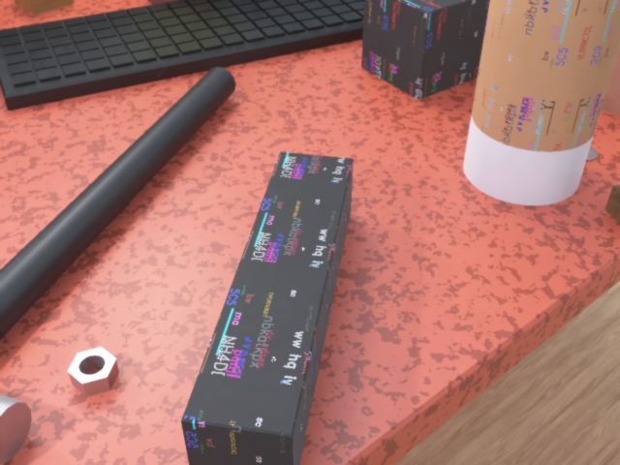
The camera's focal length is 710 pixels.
The depth of the box seen at (273, 321) is 31.4 cm.
Out of the nut seen at (92, 363) and the keyboard seen at (163, 44), the one further from the camera is the keyboard.
The z-distance from the camera to point (188, 18) is 63.6 cm.
